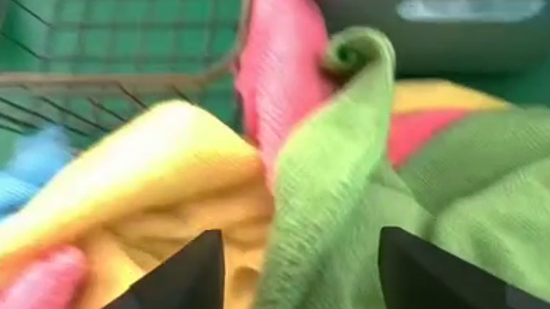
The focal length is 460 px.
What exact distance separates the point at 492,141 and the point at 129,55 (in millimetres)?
245

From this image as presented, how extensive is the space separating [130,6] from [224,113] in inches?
4.67

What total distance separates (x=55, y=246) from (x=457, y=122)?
19.2cm

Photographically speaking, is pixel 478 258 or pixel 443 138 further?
pixel 443 138

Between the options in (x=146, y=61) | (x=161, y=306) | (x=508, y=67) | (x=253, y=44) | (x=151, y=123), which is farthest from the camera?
(x=146, y=61)

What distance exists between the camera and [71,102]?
32.5 cm

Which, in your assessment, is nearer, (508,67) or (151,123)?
(151,123)

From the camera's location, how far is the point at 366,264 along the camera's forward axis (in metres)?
0.155

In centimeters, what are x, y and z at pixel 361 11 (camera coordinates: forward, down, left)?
(22.5, -6.8, -4.1)

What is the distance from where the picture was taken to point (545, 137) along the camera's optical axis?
218 mm

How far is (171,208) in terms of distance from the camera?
6.47 inches

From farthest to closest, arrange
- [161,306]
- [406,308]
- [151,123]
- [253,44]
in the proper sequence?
[253,44] → [151,123] → [406,308] → [161,306]

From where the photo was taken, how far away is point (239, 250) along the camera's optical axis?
16.8 centimetres

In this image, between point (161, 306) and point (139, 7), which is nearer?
point (161, 306)

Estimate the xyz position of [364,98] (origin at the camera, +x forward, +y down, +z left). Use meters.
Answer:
(0.153, -0.018, -0.029)

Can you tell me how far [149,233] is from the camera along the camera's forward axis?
0.160 meters

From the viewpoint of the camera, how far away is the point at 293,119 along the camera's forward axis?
17.3 centimetres

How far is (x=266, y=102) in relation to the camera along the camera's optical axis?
0.583 ft

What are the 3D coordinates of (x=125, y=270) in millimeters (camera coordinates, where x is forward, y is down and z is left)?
(147, 38, 49)

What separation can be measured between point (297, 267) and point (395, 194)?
0.071 m

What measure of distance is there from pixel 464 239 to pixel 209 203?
9.9cm

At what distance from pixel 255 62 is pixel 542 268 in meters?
0.143

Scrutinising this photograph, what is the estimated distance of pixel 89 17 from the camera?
0.347 meters
